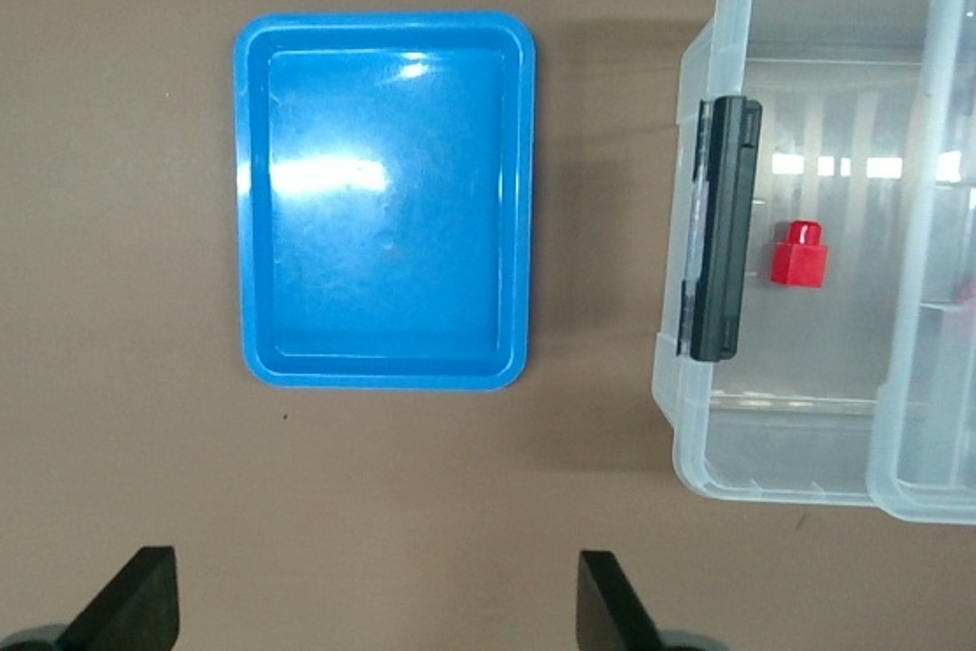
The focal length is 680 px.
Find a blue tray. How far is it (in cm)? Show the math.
Position in the image: (383, 197)
Edges: (385, 14), (385, 388)
Apparent size = 388 - 14 = 374 px
Real size ≈ 33.0 cm
Distance from the camera = focal length · real size / apparent size = 680 · 33.0 / 374 = 60.0 cm
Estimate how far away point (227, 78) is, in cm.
62.3
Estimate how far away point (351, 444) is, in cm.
67.5
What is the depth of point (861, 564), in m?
0.67
